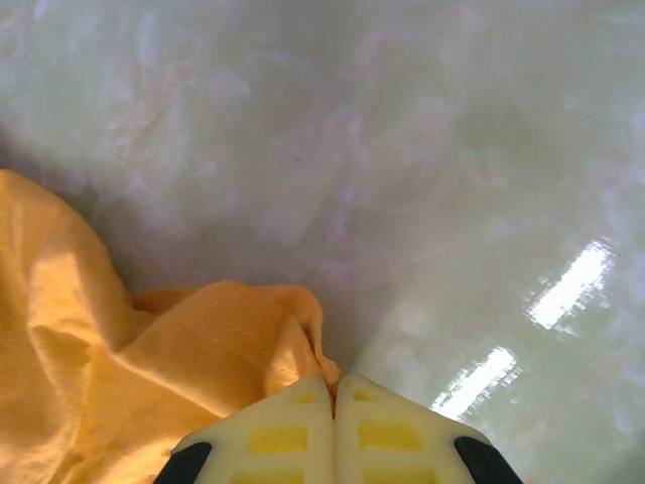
The straight-line distance between the surface at (618, 288) and the surface at (361, 338) is 4 in.
The real-world distance between the surface at (67, 192) and the surface at (44, 340) is approximately 3 in.
Depth comparison of the surface at (67, 192) and the surface at (612, 408): the farther is the surface at (67, 192).
From the lens, the surface at (44, 340) is about 7 in away.
The 3D distance between the surface at (323, 152) and the surface at (586, 236) comes to 4 in.
